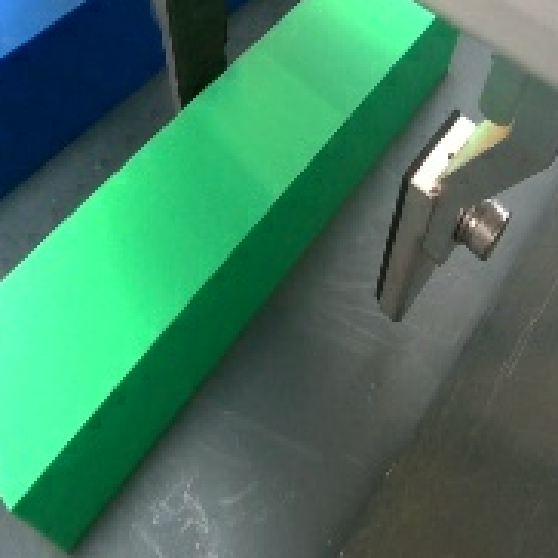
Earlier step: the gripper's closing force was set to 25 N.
Need depth of the blue bar @ (19,84) from the camera. Roughly is fine. Don't use digits.
Answer: one hundred fifty-three millimetres
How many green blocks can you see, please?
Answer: There is one green block in view.
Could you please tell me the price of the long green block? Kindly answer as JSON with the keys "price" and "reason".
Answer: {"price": null, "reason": "The price can't be told from the photo."}
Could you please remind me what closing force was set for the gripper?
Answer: The gripper's closing force was set to 25 N.
So how far away from us is pixel (326,194) in this picture? Roughly is fine. Don't use digits.
Answer: one hundred fifty-six millimetres
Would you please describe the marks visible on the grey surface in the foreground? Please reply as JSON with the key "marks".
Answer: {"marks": "pale scratches and scuffs"}
What's the depth to pixel (246,461)? Roughly is fine. Don't use digits.
Answer: one hundred thirty-five millimetres
